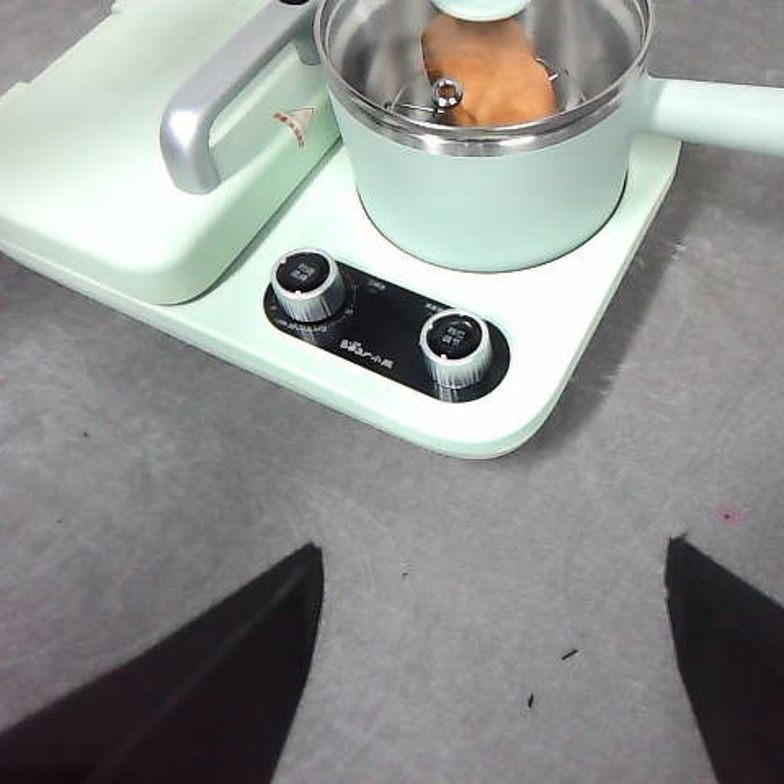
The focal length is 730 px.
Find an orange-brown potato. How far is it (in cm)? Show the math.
Pixel: (490, 57)
Edges: (427, 70), (544, 70)
Span in the image = 544 − 427 = 117 px
Physical span ≈ 5.9 cm
Depth = focal length × physical span / span in the image = 730 × 5.9 / 117 = 36.8 cm
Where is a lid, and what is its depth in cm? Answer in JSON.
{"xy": [66, 183], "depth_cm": 38.1}
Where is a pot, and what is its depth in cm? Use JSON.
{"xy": [476, 200], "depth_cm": 34.0}
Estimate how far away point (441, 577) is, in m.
0.36
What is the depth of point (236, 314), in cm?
37.8
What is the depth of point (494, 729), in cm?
32.9
